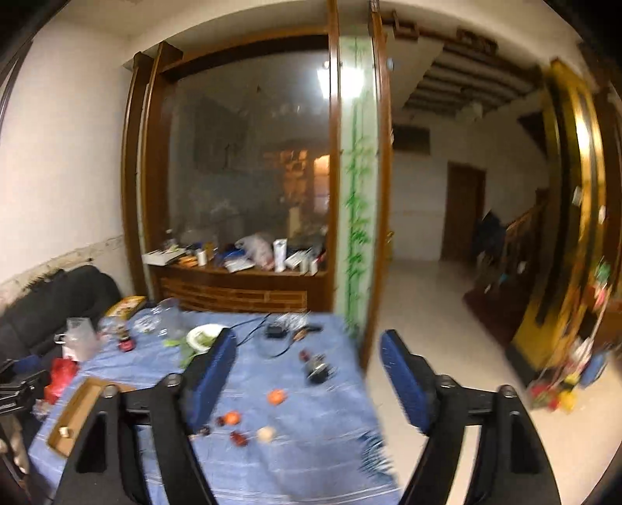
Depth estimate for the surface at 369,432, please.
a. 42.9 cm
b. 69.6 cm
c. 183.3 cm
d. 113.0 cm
a

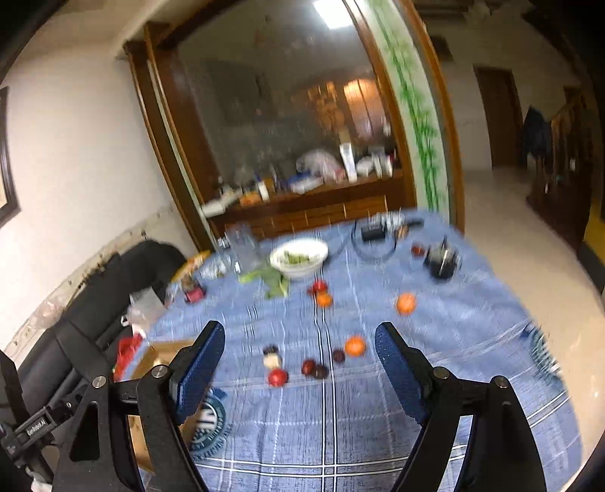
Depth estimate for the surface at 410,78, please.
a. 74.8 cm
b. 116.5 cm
a

